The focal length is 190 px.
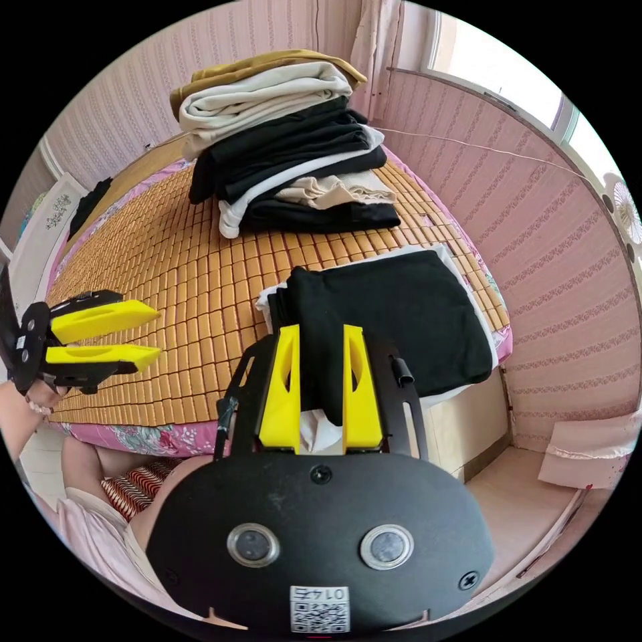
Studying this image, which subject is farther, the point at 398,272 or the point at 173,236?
the point at 173,236

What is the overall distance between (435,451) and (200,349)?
1.001 m

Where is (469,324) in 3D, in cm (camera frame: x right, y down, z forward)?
(20.9, -0.5, 22.2)

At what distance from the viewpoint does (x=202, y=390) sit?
0.776 ft

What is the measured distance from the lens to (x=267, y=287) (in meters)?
0.280

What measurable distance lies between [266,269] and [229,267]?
0.071 metres

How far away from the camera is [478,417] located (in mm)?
717

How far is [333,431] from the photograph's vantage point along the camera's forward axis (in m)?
0.223

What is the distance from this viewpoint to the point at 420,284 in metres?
0.241

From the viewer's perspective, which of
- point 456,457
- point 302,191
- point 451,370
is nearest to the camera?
point 451,370

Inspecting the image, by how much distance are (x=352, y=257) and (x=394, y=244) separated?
0.292 feet

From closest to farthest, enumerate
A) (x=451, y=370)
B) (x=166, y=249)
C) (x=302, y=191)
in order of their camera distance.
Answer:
(x=451, y=370), (x=302, y=191), (x=166, y=249)

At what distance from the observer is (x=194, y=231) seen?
32.6cm

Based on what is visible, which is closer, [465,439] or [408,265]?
[408,265]

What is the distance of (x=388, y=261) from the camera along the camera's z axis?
25.2 centimetres

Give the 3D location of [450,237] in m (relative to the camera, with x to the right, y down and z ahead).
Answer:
(0.272, -0.194, 0.321)

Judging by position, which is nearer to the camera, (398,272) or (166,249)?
(398,272)

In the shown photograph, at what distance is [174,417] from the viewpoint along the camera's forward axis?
22.3 cm

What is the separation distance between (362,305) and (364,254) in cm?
12.4

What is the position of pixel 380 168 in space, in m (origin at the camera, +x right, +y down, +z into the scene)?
(0.155, -0.432, 0.390)

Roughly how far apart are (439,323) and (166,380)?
42.4 cm

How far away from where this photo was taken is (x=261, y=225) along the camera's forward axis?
0.930 feet

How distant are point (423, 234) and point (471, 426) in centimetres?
96.9
